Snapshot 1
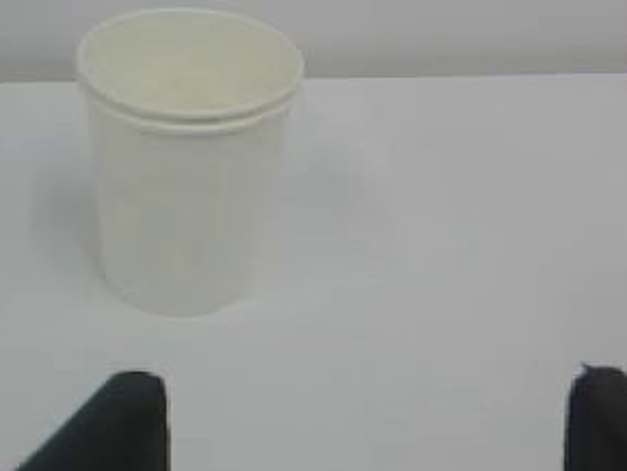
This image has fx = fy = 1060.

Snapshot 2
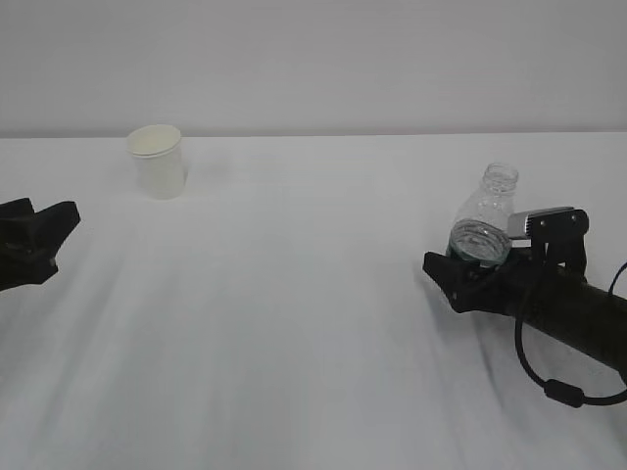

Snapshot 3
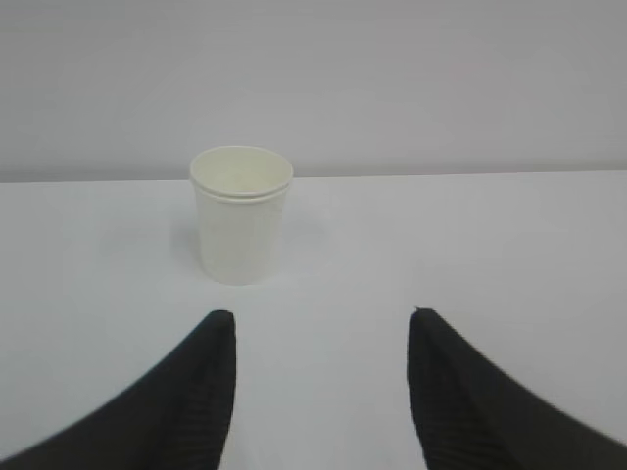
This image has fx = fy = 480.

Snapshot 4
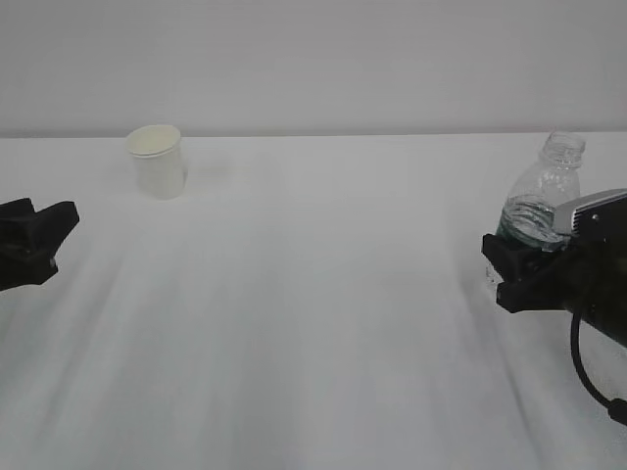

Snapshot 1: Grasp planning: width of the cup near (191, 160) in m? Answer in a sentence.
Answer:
The span of the cup near (191, 160) from edge to edge is 0.058 m.
